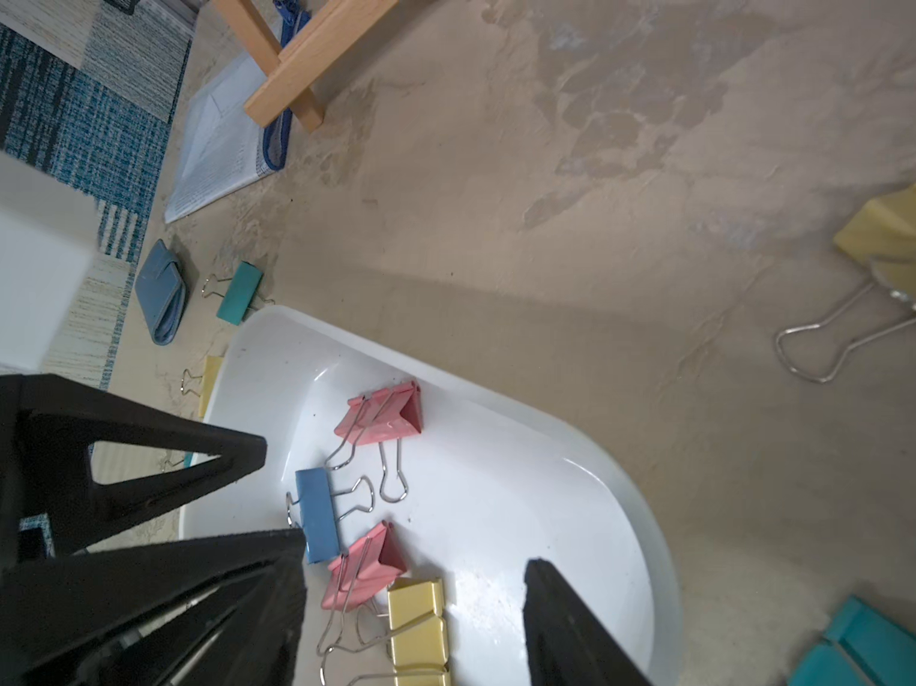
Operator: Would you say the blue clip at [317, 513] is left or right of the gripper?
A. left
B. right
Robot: A
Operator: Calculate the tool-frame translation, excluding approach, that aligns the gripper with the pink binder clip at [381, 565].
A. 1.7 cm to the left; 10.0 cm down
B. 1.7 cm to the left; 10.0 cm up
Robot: A
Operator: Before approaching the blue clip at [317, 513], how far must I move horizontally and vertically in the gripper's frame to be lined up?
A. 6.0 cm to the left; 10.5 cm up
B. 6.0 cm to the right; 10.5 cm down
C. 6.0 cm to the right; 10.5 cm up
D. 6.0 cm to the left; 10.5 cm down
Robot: D
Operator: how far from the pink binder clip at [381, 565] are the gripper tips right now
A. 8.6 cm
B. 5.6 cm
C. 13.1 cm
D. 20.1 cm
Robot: C
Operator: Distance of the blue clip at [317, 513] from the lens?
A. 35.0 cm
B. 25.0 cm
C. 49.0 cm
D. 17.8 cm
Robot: B
